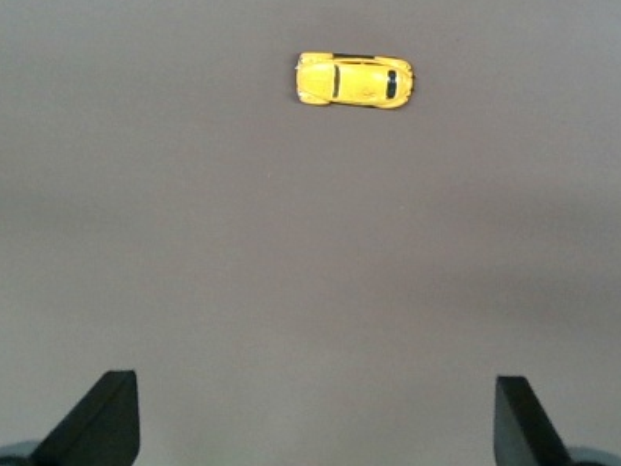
the yellow beetle car depth along approach from the jaw tips	39.1 centimetres
EE-frame vertical error the yellow beetle car	9.5 centimetres up
